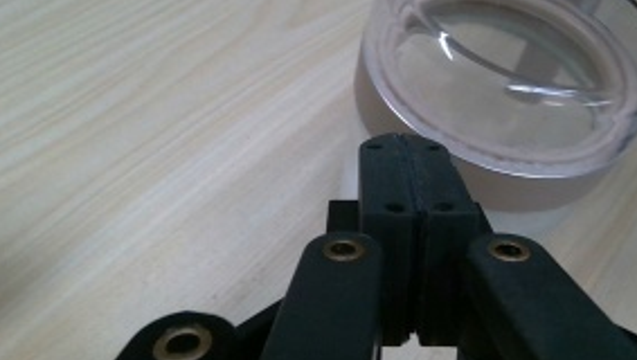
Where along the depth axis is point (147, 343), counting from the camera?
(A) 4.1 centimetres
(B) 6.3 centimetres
B
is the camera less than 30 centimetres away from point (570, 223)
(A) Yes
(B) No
A
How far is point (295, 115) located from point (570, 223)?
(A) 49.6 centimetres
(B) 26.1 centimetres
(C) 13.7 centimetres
C
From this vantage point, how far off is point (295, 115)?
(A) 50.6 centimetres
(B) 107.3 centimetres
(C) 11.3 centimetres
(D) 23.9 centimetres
D
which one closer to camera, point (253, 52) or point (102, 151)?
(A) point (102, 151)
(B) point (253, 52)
A
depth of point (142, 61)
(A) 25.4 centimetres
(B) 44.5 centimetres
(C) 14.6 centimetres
A
